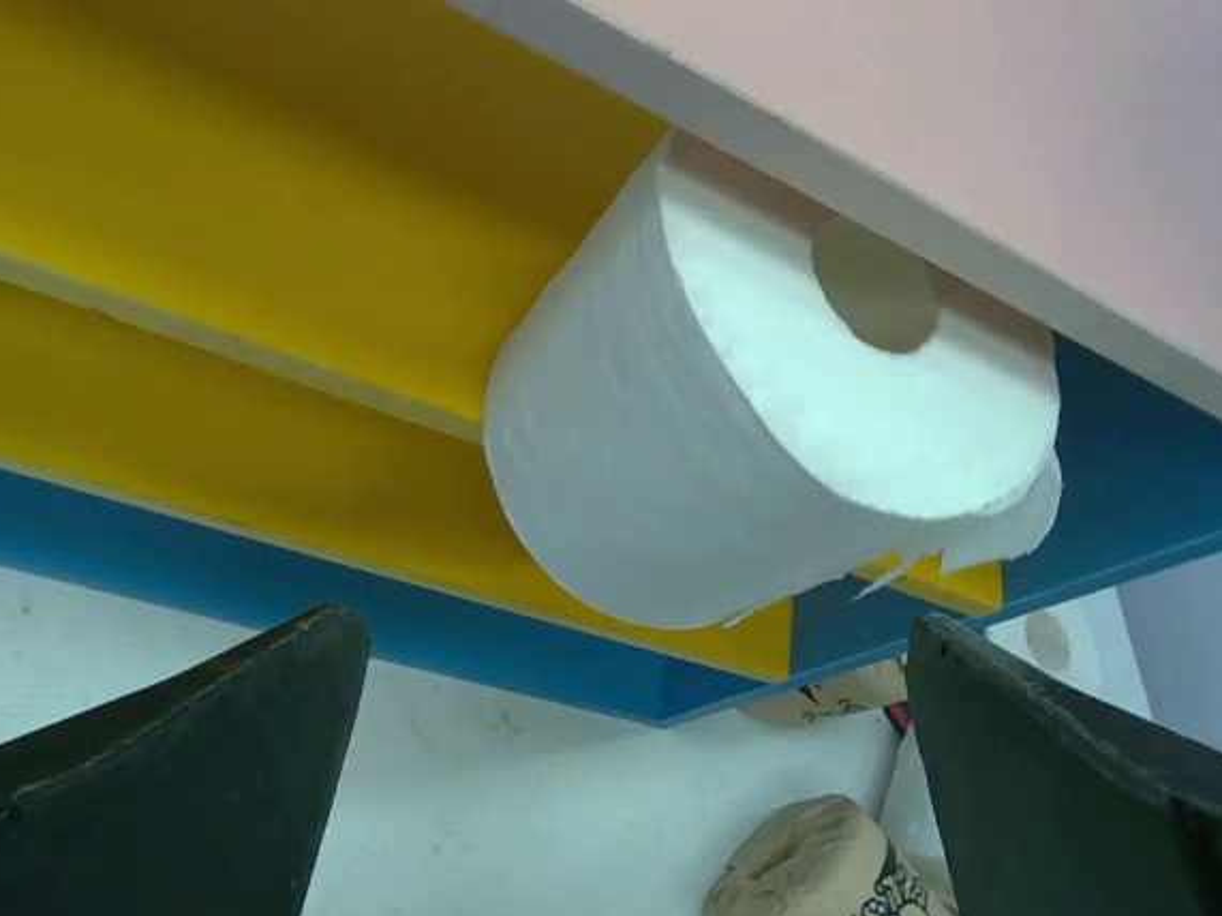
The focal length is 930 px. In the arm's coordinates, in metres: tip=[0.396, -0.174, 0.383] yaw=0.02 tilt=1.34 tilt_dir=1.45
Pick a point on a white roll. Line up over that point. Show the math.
White roll: at (724, 429)
Spot straight below the gripper: (443, 732)
Gap right in the image: about 0.020 m
Gap up in the image: about 0.045 m
Image right, in the arm's axes = (cos(yaw), sin(yaw)) = (cos(0.02), sin(0.02)) = (1.000, 0.020)
Image up, in the arm's axes = (-sin(yaw), cos(yaw)) = (-0.020, 1.000)
Move = gap right * image right + gap up * image up = 0.020 * (1.000, 0.020) + 0.045 * (-0.020, 1.000) = (0.019, 0.045) m
Target = tip + move = (0.396, -0.174) + (0.019, 0.045) = (0.415, -0.129) m
Distance to move = sqrt(0.019^2 + 0.045^2) = 0.049 m
Lined up to begin with (within 0.02 m)? 0.049 >= 0.02, so no
